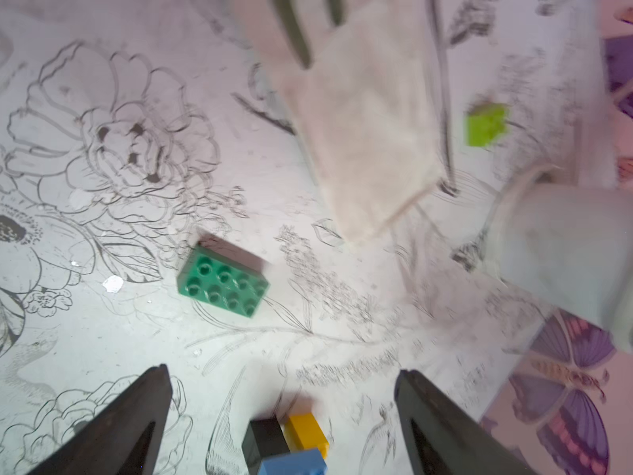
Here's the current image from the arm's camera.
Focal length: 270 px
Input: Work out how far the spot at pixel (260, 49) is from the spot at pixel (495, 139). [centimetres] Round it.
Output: About 29 centimetres
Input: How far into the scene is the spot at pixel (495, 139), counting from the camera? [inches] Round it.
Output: About 13 inches
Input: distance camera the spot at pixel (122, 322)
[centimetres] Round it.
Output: About 18 centimetres
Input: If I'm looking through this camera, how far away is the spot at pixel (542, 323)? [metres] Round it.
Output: About 0.58 metres
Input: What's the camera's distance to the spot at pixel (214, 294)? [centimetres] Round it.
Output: About 19 centimetres
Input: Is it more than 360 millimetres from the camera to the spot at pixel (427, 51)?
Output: Nope
